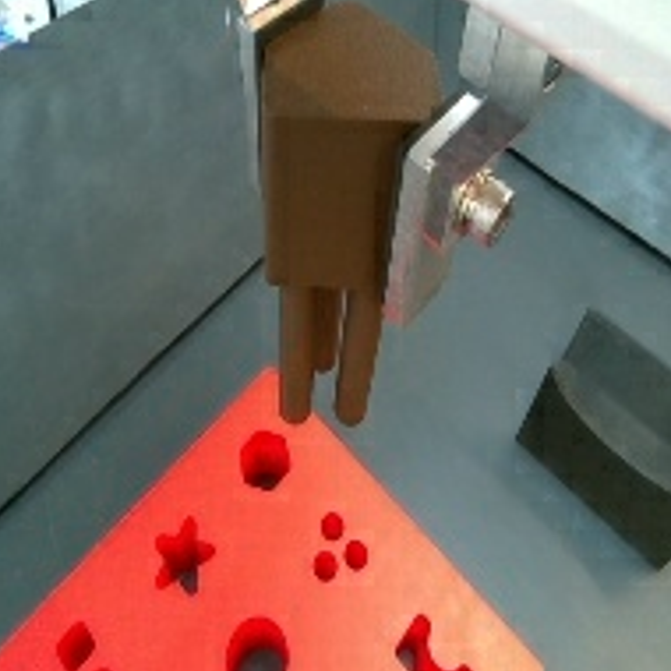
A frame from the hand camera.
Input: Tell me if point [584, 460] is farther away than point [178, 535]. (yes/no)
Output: yes
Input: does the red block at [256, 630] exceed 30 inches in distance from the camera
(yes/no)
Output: no
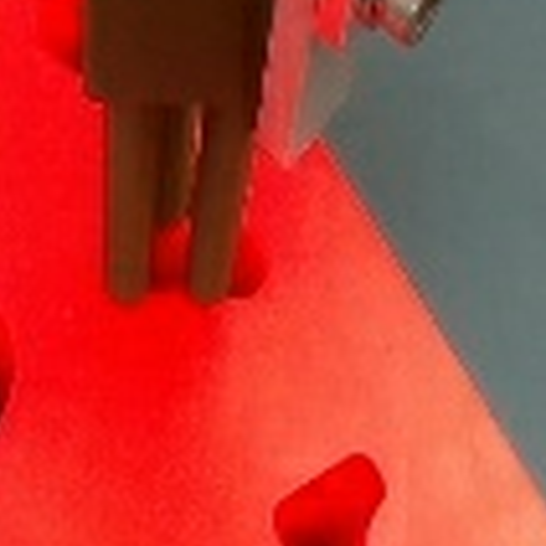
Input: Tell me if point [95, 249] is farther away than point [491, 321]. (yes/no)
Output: no
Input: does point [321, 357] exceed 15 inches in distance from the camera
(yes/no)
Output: no
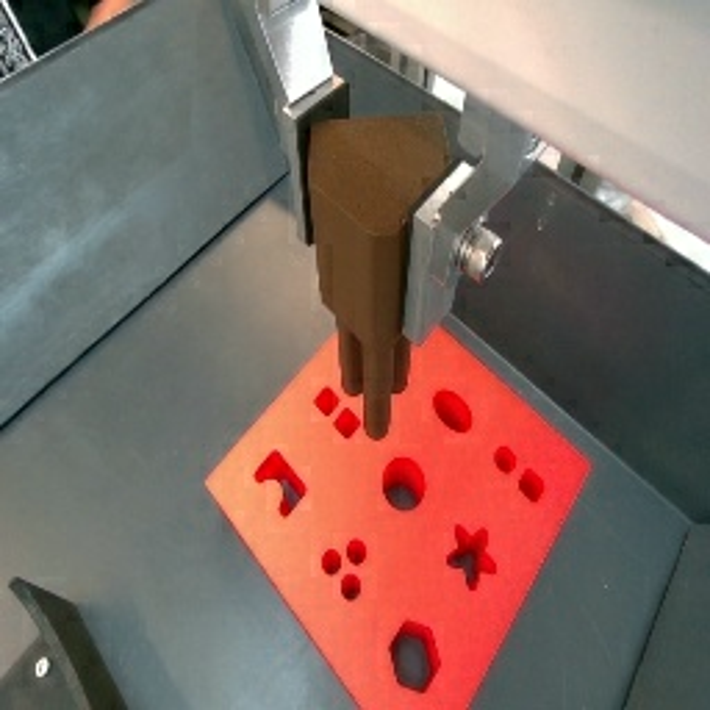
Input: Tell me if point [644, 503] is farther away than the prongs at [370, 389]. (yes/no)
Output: yes
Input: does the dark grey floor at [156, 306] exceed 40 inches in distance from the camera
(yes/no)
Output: no
